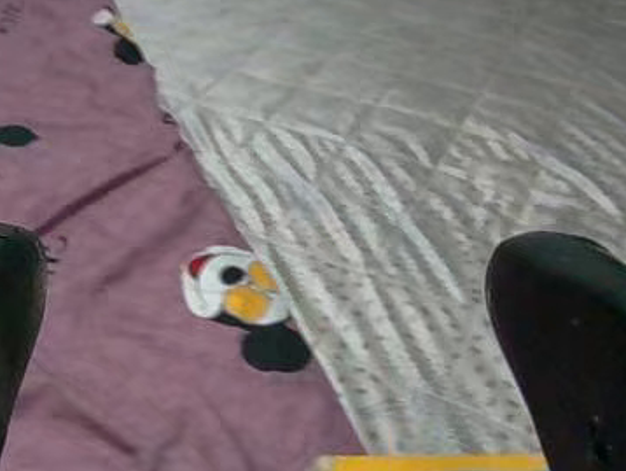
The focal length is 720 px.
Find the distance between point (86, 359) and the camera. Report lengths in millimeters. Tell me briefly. The z-distance from the camera to point (86, 359) is 461 millimeters.
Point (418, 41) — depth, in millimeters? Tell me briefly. In this image, the depth of point (418, 41) is roughly 971 millimeters.
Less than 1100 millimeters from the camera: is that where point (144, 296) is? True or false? True.
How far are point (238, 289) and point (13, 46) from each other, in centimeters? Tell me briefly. distance from point (238, 289) to point (13, 46) is roughly 46.0 centimeters
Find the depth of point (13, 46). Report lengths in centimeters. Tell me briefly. The distance from the camera to point (13, 46) is 78.3 centimeters.
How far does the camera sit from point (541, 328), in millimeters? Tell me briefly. The camera is separated from point (541, 328) by 93 millimeters.
